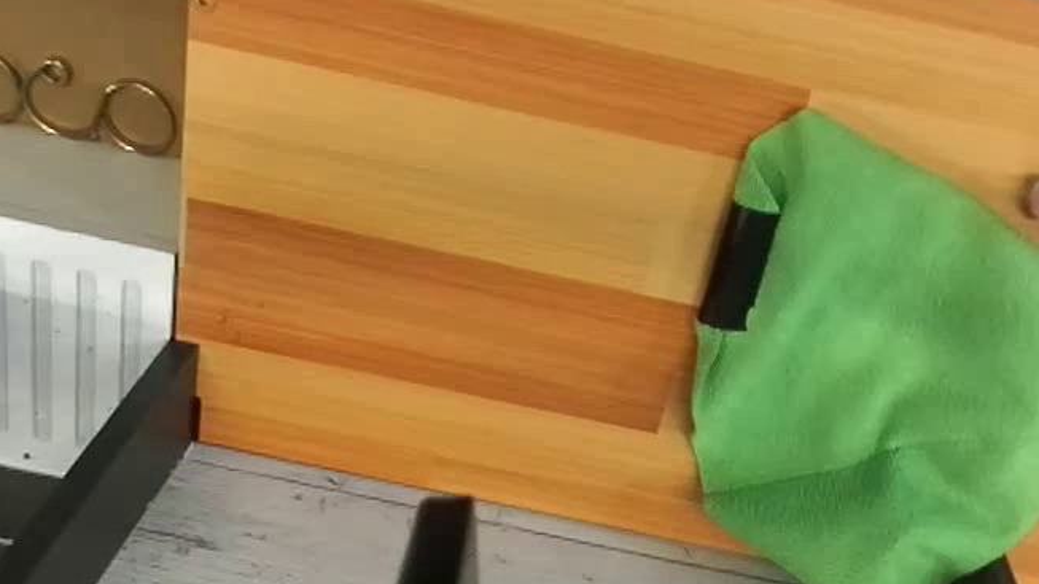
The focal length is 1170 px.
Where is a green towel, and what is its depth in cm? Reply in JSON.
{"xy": [895, 401], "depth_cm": 52.1}
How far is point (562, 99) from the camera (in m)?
0.46
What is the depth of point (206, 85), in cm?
46.2
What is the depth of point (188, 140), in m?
0.47
